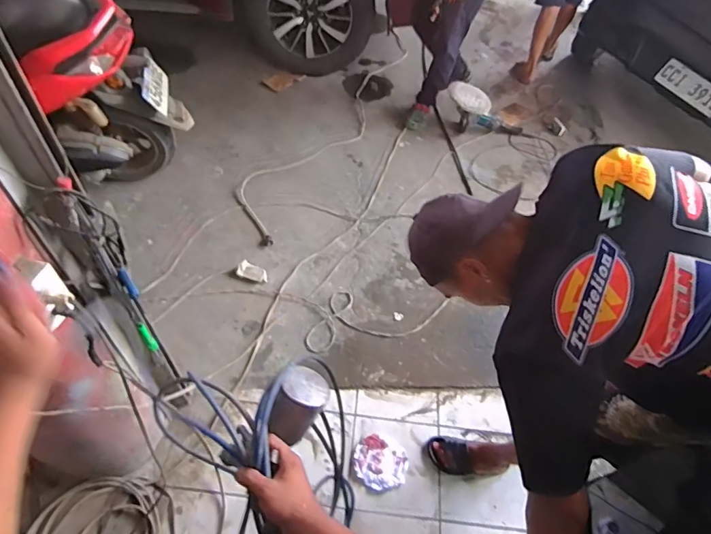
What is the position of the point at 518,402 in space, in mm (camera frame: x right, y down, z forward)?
(286, 238, 791)

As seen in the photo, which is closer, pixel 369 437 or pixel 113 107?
pixel 369 437

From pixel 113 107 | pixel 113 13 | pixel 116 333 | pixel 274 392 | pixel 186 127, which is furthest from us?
pixel 186 127

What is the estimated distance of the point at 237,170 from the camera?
2.453 metres

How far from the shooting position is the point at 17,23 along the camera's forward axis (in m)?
1.532

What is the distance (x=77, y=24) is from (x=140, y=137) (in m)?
0.680

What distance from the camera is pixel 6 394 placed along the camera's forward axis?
0.443 m

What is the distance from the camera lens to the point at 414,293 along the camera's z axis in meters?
2.055

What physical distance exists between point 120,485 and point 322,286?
1.038 metres

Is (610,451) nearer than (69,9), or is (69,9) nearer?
(610,451)

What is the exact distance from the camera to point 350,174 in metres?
2.533

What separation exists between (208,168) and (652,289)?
2219mm

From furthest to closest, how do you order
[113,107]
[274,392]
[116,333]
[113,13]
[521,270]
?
[113,107] → [113,13] → [116,333] → [521,270] → [274,392]

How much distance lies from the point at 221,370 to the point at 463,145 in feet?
6.367

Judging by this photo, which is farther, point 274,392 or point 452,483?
point 452,483

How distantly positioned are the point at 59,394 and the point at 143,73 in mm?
1330

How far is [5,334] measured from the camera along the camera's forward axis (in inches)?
17.12

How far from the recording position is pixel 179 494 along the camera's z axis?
1.467 m

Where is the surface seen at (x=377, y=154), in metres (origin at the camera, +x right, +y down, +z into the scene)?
(0.133, -0.661, 2.662)

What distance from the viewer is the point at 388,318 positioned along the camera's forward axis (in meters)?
1.960

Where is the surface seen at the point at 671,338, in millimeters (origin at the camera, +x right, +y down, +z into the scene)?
(476, 107, 679)

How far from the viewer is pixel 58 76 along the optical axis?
154.3 centimetres

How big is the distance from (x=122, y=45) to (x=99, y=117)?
0.313 meters
